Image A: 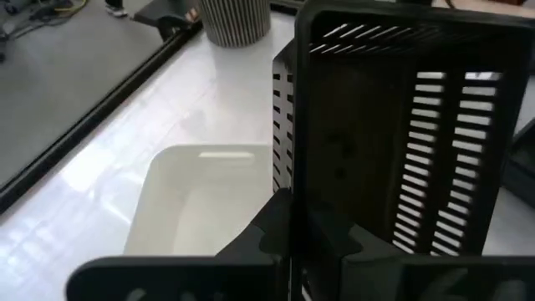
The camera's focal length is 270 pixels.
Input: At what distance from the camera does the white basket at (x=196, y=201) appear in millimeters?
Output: About 351 millimeters.
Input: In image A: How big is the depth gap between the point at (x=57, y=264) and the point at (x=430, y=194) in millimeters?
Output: The point at (x=57, y=264) is farther by 167 millimeters.
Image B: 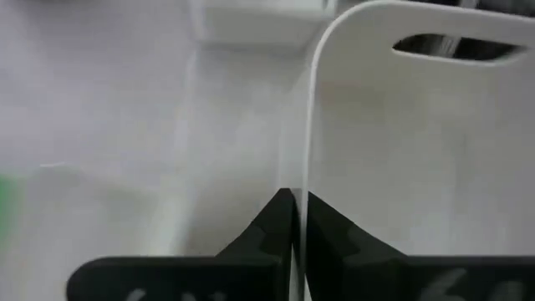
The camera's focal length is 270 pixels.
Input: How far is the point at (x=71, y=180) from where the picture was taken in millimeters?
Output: About 319 millimeters from the camera.
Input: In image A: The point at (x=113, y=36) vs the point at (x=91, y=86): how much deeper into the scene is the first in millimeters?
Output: By about 269 millimeters.
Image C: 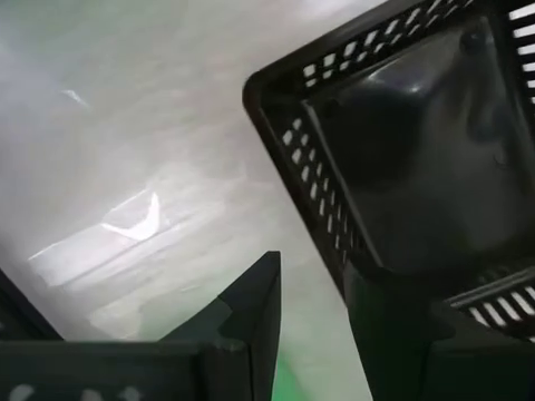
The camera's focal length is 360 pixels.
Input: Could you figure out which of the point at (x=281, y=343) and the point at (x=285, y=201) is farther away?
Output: It's the point at (x=281, y=343).
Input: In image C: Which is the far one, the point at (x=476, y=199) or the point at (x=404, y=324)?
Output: The point at (x=476, y=199), I'd say.
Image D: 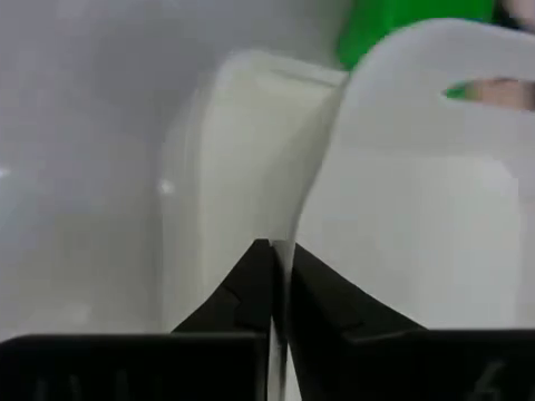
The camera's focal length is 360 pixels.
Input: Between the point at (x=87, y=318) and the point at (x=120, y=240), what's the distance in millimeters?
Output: 53 millimeters or so.
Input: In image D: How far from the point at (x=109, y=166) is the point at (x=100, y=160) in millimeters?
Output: roughly 7 millimeters
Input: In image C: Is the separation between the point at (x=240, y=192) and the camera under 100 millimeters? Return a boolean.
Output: false
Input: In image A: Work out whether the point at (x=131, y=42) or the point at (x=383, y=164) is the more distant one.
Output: The point at (x=131, y=42) is the more distant one.
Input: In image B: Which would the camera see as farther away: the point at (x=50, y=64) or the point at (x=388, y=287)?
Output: The point at (x=50, y=64) is more distant.
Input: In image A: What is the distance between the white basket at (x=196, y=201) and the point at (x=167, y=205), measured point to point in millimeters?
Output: Roughly 52 millimeters.
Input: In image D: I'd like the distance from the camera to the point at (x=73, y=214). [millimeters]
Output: Approximately 222 millimeters.
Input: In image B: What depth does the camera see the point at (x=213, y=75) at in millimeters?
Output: About 384 millimeters.
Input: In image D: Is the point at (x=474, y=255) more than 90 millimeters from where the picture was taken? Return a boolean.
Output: true
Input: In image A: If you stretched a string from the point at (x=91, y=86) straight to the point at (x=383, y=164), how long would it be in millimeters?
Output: That's roughly 2089 millimeters.
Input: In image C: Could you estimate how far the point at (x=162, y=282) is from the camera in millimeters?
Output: The depth is 206 millimeters.
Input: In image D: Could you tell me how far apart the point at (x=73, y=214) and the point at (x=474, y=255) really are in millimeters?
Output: 231 millimeters
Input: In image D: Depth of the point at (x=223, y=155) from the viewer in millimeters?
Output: 286 millimeters from the camera.
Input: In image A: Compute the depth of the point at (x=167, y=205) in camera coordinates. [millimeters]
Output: The depth is 303 millimeters.
